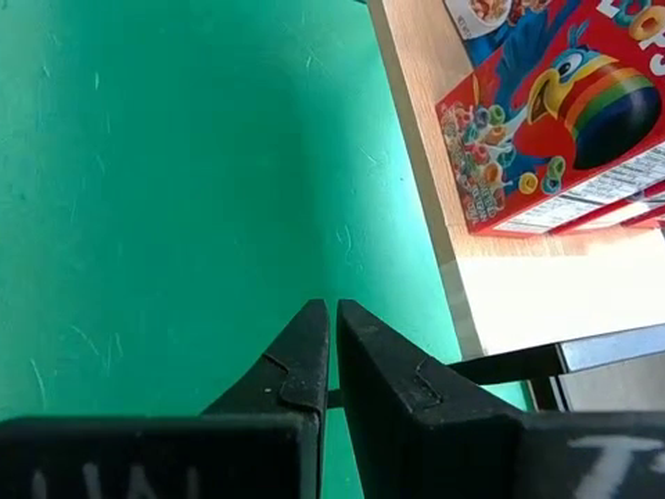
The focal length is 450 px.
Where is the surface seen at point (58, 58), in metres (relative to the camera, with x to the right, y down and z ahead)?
(-0.187, -0.130, 0.291)

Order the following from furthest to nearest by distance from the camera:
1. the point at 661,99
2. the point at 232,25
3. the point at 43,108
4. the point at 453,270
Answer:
the point at 232,25, the point at 43,108, the point at 453,270, the point at 661,99

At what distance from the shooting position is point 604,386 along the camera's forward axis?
1835mm

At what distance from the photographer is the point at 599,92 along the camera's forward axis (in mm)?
168

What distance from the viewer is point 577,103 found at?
174 millimetres

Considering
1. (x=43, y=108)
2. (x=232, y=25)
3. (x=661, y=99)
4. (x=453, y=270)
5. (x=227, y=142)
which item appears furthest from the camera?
(x=232, y=25)

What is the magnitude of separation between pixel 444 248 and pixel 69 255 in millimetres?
209

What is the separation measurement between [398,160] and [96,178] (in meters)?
0.268

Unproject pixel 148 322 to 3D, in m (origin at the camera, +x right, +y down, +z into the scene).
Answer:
(-0.111, 0.044, 0.263)

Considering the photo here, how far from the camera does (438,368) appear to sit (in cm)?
7.3

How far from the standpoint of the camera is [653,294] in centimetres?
27.9

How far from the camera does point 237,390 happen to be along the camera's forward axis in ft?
0.209

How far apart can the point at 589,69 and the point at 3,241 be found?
0.292 metres

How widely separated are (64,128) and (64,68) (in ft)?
0.157

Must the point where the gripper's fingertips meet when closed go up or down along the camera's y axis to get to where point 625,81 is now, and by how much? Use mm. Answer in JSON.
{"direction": "up", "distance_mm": 75}

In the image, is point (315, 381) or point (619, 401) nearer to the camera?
point (315, 381)

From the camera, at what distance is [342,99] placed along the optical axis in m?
0.424

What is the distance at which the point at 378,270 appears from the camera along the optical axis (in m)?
0.373

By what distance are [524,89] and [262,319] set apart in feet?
0.666

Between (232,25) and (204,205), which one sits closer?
(204,205)

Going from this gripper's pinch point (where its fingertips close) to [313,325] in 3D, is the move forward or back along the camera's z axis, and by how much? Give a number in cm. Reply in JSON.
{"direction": "back", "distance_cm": 2.1}

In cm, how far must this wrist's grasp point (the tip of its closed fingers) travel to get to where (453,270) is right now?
10.7

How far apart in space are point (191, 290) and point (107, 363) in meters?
0.066

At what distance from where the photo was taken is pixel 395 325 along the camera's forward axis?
1.185 feet

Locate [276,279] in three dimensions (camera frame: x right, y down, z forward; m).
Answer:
(-0.040, 0.021, 0.320)

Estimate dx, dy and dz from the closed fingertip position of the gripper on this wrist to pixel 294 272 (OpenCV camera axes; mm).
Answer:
(-30, -1, 220)

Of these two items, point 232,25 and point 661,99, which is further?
point 232,25
